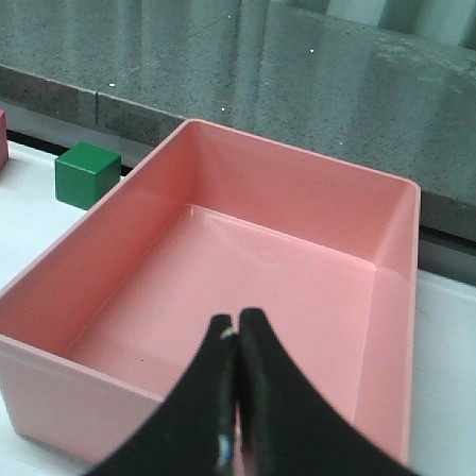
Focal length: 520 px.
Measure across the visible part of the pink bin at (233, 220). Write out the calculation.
True span ≈ 27.1 cm
Opposite edges: (1, 291), (413, 291)
Apparent span = 413 − 1 = 412 px
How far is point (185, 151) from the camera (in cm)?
52.3
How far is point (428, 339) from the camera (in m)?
0.473
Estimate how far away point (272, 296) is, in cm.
47.9
